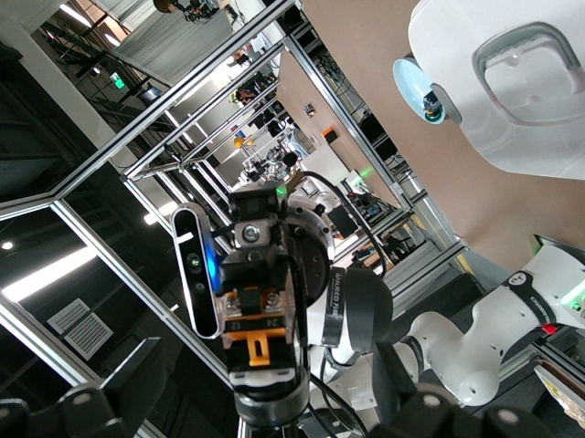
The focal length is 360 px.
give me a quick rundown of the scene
It's a tilted view of an indoor robotics workspace with white robot arms and a metal frame. A gripper assembly with a camera and orange parts is up close, with a tan surface holding a white plastic item on one side. Ceiling lights and more equipment show in the background.

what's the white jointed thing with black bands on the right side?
It's a robot arm.

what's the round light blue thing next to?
It's next to the white plastic bin-like object with the recessed grey outline.

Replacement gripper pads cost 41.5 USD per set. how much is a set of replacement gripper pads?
A set costs 41.5 USD.

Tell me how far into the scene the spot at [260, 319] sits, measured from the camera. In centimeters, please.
about 17.9cm

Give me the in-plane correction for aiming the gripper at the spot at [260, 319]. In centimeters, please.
left 0.6cm and up 0.8cm

